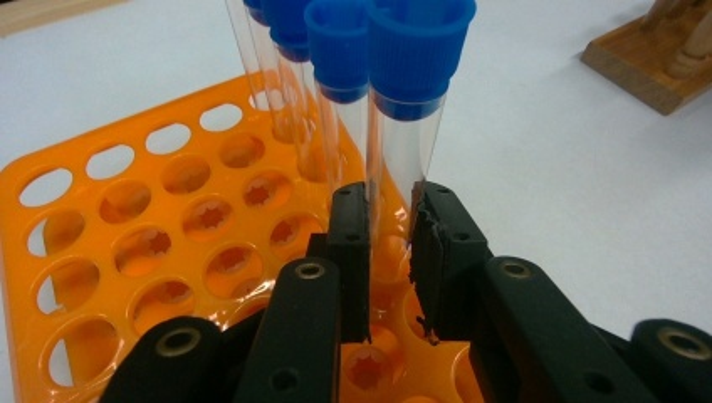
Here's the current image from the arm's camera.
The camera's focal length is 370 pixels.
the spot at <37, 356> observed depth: 10.0 centimetres
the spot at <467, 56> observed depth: 25.6 centimetres
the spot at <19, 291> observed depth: 11.0 centimetres
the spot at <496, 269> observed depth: 7.0 centimetres
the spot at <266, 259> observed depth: 11.9 centimetres
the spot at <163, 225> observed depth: 12.5 centimetres
